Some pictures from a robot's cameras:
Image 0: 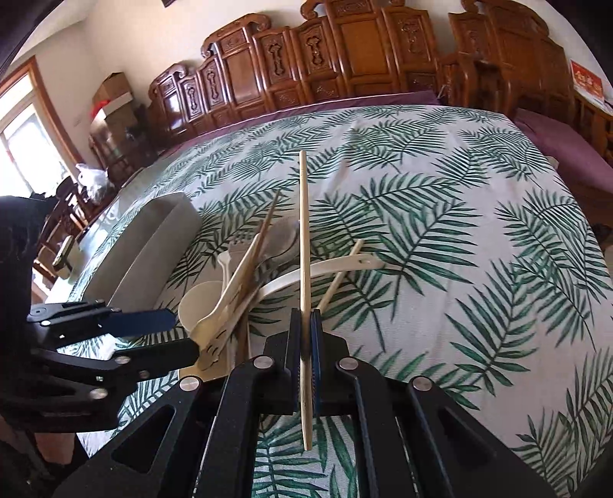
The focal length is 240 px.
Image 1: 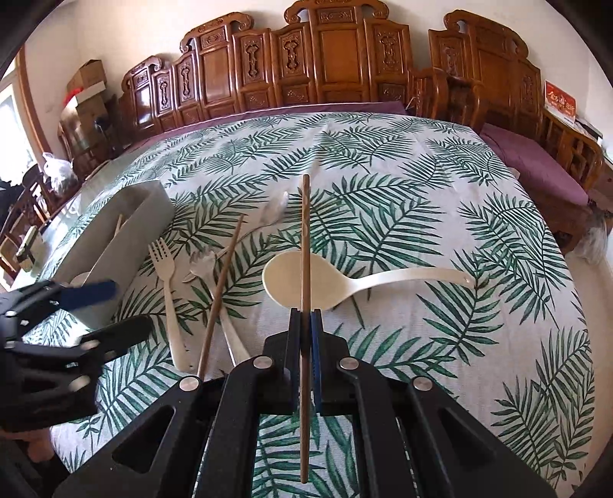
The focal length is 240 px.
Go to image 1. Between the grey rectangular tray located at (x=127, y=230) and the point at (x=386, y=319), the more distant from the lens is the grey rectangular tray located at (x=127, y=230).
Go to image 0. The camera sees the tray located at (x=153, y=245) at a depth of 9.2 inches.
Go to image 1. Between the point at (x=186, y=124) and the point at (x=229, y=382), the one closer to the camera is the point at (x=229, y=382).
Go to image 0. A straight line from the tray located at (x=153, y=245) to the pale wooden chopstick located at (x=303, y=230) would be 7.6 inches long.
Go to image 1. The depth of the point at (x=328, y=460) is 4.1 inches.
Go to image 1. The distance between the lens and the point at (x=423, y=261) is 7.5 inches.
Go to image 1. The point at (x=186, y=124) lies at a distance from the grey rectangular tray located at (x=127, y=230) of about 56.1 inches.
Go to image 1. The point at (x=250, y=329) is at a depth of 6.8 inches.
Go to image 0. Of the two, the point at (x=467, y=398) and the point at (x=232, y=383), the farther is the point at (x=467, y=398).
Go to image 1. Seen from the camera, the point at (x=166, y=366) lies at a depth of 6.1 inches.
